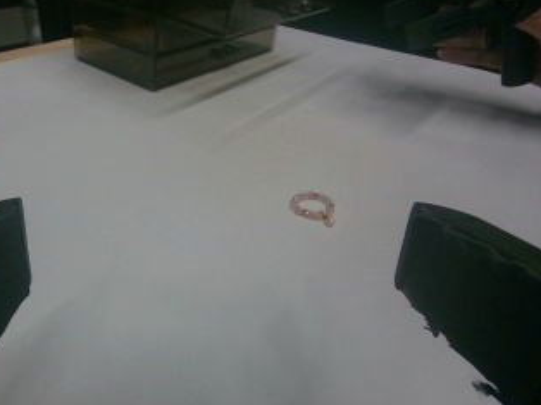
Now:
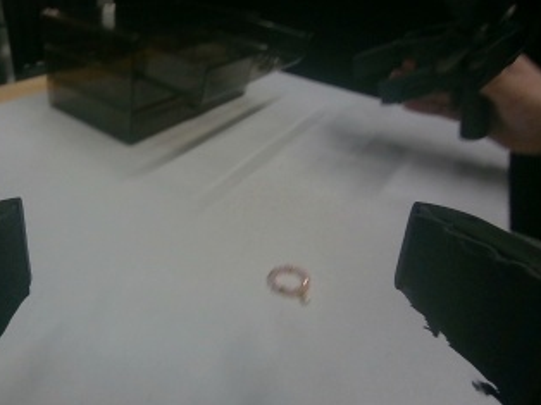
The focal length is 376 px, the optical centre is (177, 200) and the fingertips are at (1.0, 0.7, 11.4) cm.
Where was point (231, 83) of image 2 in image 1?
[257, 21]
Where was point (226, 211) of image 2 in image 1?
[249, 147]
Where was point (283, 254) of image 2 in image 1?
[307, 183]
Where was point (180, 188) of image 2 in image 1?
[202, 128]
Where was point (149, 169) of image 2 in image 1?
[170, 113]
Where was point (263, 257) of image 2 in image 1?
[286, 187]
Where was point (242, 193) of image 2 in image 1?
[266, 133]
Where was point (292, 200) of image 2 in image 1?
[318, 139]
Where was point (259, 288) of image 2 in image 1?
[281, 212]
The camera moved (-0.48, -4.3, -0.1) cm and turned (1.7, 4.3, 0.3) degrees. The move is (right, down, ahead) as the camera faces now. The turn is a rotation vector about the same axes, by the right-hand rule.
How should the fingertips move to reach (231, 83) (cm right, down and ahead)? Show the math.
Same point in image 1: (257, 21)
Lens distortion: small
Corrected for the turn = (257, 21) rotated by (-1.7, -4.3, -0.3) degrees = (226, 36)
Disparity in y = 36 - 83 = -47 px
Pixels from centre = 36 - 200 = -164 px
Depth = (focal length * move down - pixels from centre * move ahead) / disparity = (376 * (-4.3) - (-164) * (-0.1)) / (-47) = (-1616.8 - 16.4) / (-47) = -1633.2 / (-47) = 34.7 cm
Right of the camera = (x - centre x) * depth / focal length = (231 - 177) * 34.7 / 376 = 5.0 cm
Down from the camera = (y - centre y) * depth / focal length = (83 - 200) * 34.7 / 376 = -10.8 cm
From the fingertips = (right, down, depth) - fingertips = (5.0, -10.8, 34.7) - (1.0, 0.7, 11.4) = (4.0, -11.5, 23.3) cm
Between the fingers? no
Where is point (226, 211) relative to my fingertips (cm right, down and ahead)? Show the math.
Same point in image 1: (249, 147)
Lens distortion: small
Corrected for the turn = (249, 147) rotated by (-1.7, -4.3, -0.3) degrees = (220, 159)
Disparity in y = 159 - 211 = -52 px
Pixels from centre = 159 - 200 = -41 px
Depth = (focal length * move down - pixels from centre * move ahead) / disparity = (376 * (-4.3) - (-41) * (-0.1)) / (-52) = (-1616.8 - 4.1) / (-52) = -1620.9 / (-52) = 31.2 cm
Right of the camera = (x - centre x) * depth / focal length = (226 - 177) * 31.2 / 376 = 4.1 cm
Down from the camera = (y - centre y) * depth / focal length = (211 - 200) * 31.2 / 376 = 0.9 cm
From the fingertips = (right, down, depth) - fingertips = (4.1, 0.9, 31.2) - (1.0, 0.7, 11.4) = (3.1, 0.2, 19.8) cm
Between the fingers? no
